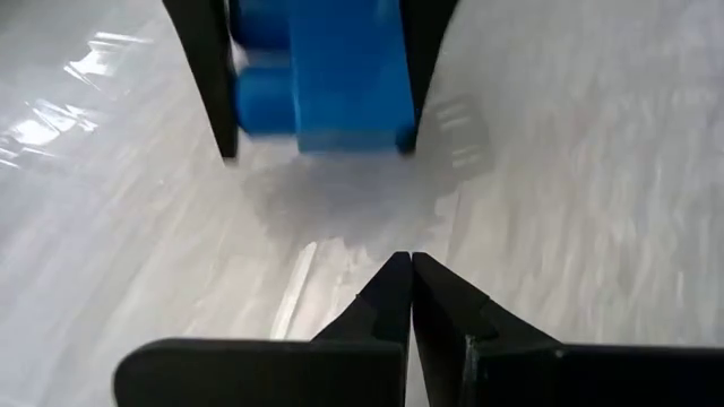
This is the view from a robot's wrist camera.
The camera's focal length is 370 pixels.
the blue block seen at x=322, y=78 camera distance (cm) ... 11.2
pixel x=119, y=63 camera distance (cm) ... 21.4
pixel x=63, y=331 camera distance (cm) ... 14.2
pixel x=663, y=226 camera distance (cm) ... 14.7
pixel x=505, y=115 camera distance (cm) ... 17.8
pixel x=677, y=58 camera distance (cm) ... 18.8
